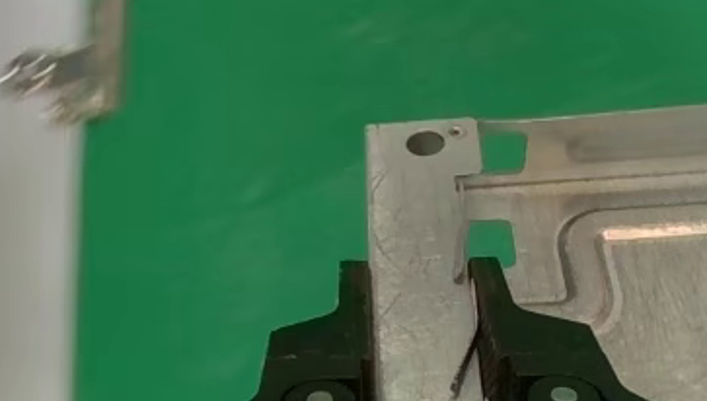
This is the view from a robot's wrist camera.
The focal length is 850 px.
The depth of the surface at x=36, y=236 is 515 mm.
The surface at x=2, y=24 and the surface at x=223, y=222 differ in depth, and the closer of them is the surface at x=223, y=222.
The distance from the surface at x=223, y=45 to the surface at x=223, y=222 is 87 mm.
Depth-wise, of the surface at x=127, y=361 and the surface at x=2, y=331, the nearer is the surface at x=127, y=361.
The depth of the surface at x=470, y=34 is 335 mm.
